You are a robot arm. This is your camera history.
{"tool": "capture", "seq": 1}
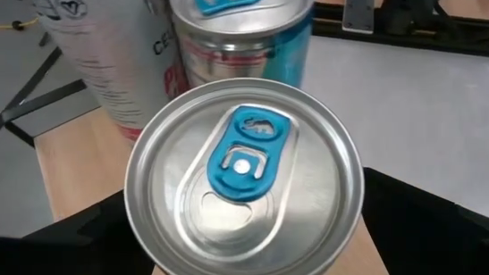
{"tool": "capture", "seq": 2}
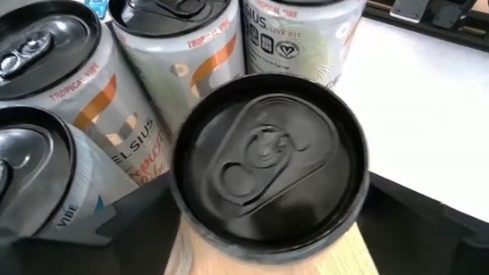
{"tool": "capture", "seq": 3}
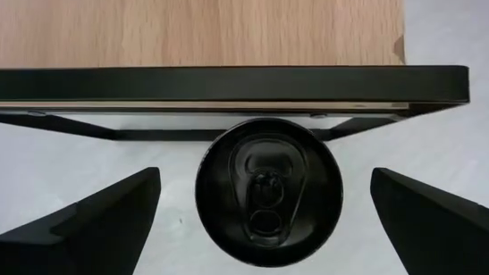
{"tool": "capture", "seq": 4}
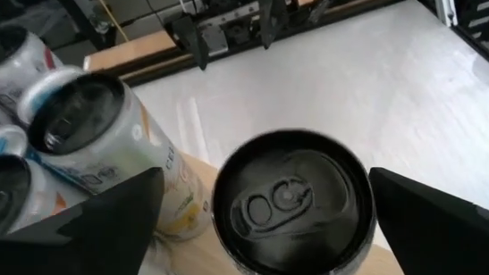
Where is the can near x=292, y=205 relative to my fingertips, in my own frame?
0.9 centimetres to the right / 0.4 centimetres down / 1.1 centimetres back
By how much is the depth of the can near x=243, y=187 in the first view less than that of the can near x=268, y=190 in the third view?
2.9 centimetres
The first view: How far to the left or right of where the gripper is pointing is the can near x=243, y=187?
0.8 centimetres to the left
